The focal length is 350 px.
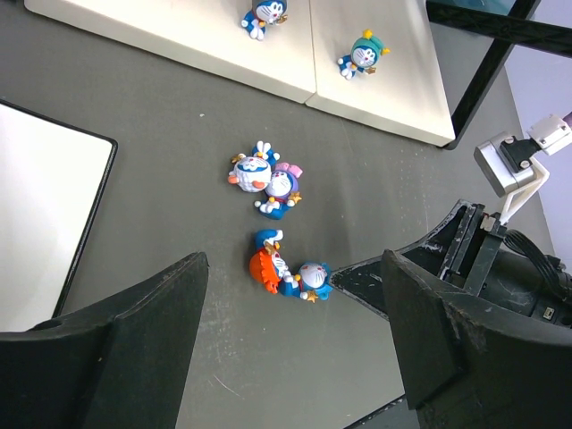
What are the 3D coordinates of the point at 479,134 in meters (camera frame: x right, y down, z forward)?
(0.323, -0.138, 0.593)

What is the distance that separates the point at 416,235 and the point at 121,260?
13.13 inches

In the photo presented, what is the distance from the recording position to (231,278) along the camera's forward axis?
27.8 centimetres

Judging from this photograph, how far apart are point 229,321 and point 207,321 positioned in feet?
0.06

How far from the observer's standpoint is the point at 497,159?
24.2cm

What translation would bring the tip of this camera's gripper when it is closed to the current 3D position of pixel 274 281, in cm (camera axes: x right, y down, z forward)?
(-1.3, 3.3, 12.3)

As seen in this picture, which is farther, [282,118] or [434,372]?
[282,118]

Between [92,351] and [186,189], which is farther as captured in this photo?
[186,189]

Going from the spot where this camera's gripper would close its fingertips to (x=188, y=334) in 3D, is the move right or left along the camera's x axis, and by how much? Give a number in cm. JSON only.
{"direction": "left", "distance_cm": 3.7}

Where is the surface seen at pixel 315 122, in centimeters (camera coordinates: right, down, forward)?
(2.7, -9.7, 36.8)

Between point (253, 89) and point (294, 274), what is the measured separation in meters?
0.18

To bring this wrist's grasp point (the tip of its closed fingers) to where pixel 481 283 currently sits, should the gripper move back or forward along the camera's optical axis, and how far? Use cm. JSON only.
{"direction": "forward", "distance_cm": 7.2}

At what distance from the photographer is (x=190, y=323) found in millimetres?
126

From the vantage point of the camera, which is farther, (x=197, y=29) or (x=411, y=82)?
(x=411, y=82)

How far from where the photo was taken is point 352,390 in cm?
32.5

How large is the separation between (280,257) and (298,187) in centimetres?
7.2

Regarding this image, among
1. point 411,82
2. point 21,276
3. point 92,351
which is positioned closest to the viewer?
point 92,351

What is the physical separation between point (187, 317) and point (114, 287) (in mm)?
133

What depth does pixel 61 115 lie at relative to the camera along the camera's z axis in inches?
9.06

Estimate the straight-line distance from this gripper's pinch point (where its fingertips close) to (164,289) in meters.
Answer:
0.06

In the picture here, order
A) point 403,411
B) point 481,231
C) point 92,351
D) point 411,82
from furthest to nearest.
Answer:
point 411,82
point 403,411
point 481,231
point 92,351

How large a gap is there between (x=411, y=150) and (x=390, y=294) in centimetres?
36.8

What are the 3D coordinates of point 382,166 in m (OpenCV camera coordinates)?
(0.110, -0.058, 0.418)

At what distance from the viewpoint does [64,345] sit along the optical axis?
0.192 ft

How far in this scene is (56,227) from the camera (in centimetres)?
20.3

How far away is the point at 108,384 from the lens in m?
0.07

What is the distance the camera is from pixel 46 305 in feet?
0.63
